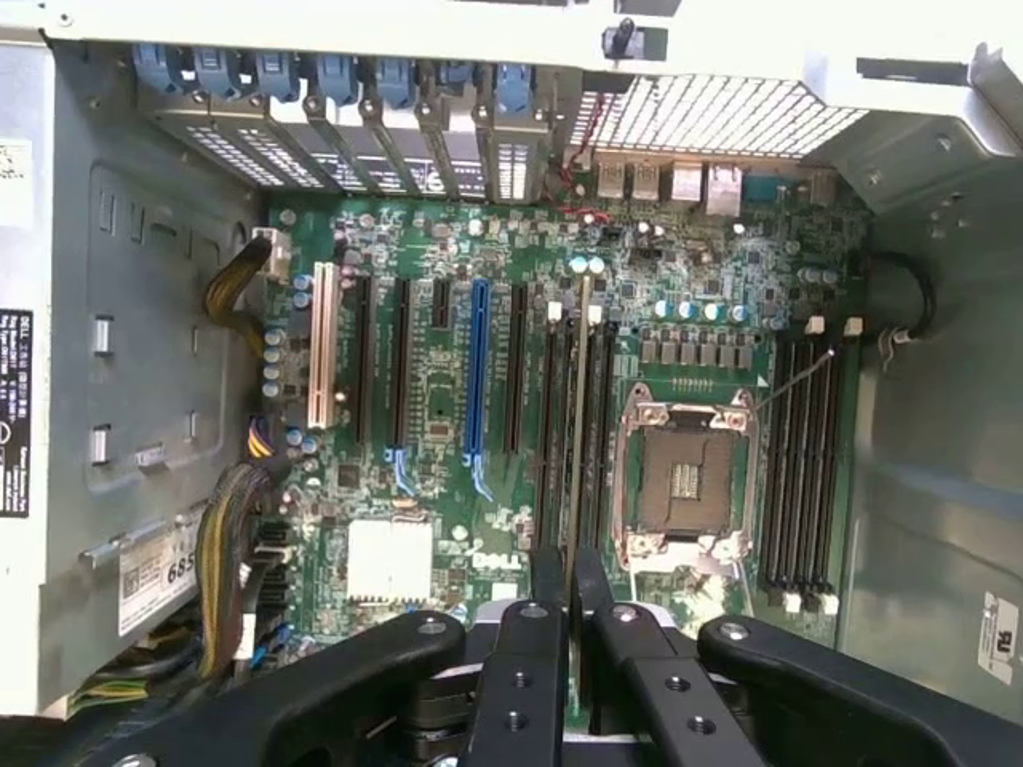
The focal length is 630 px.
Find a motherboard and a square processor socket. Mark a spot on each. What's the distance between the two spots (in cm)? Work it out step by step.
Motherboard: at (499, 384), depth: about 33.5 cm
Square processor socket: at (688, 462), depth: about 33.8 cm
Offset across the image: about 11.0 cm
Depth offset = 33.8 - 33.5 = 0.3 cm
Distance = sqrt(offset across the image^2 + depth offset^2) = sqrt(11.0^2 + 0.3^2) = 11.0 cm
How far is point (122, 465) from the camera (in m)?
0.23
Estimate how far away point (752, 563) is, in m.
0.34
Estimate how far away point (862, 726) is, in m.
0.08
